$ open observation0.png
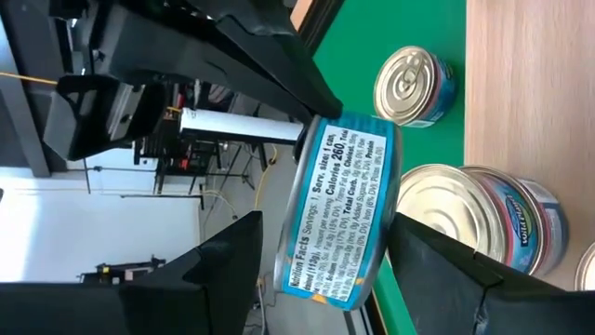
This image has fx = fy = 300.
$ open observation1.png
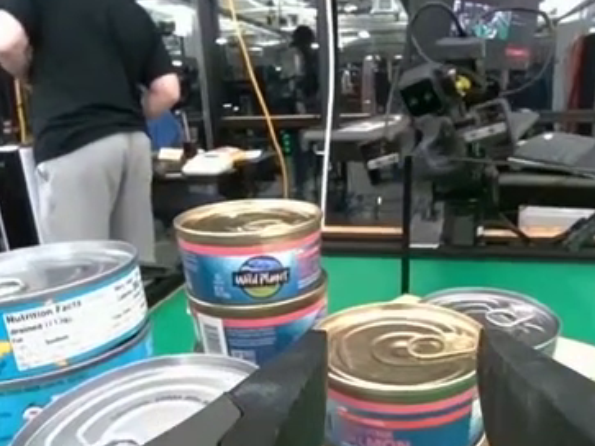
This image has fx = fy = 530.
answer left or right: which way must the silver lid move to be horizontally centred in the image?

right

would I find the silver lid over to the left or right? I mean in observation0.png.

right

